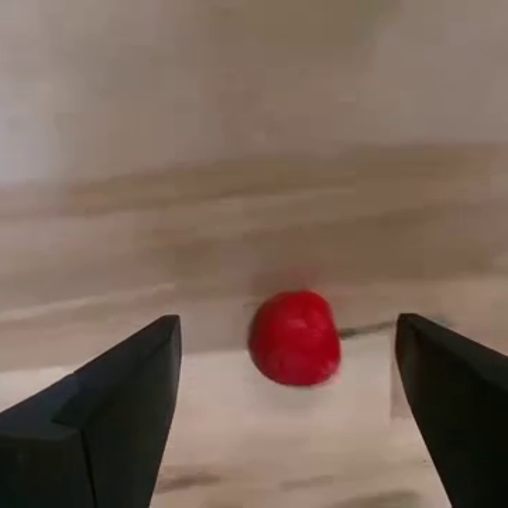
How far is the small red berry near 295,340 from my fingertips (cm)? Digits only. 0.2
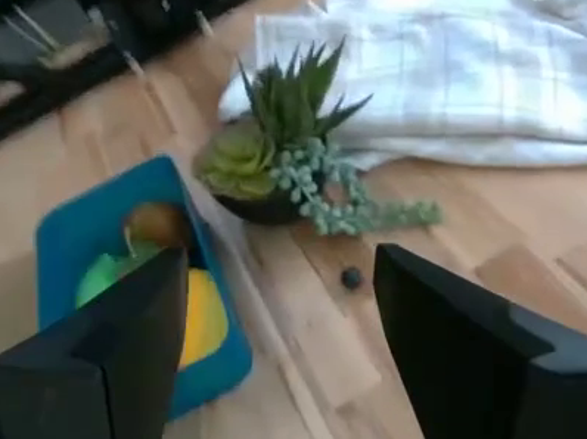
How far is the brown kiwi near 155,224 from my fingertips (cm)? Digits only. 27.6
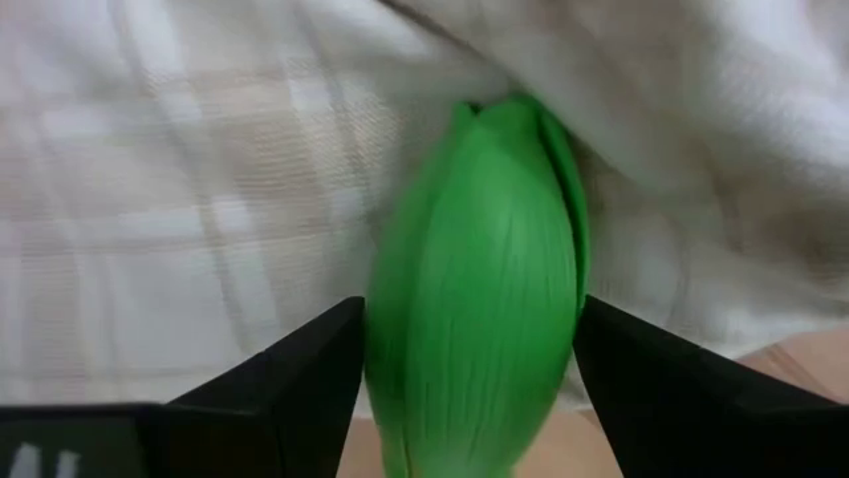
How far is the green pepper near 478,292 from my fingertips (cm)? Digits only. 3.3
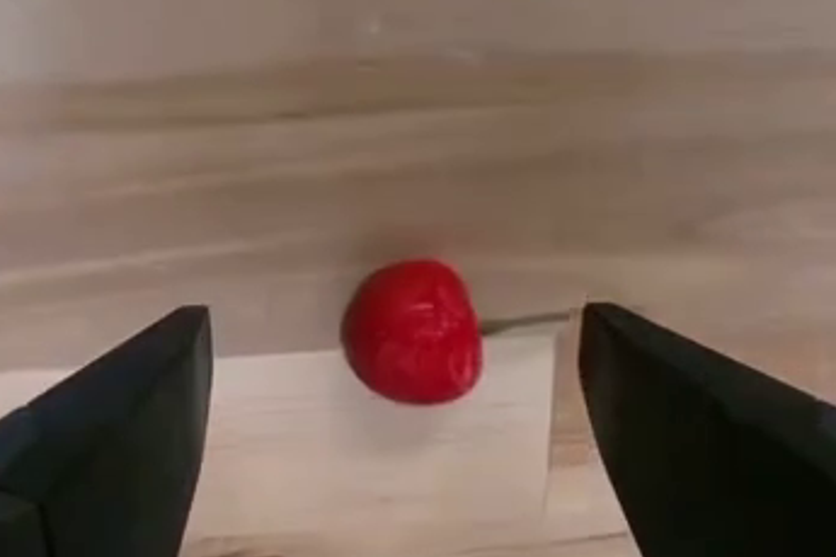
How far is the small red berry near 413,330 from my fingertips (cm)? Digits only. 1.5
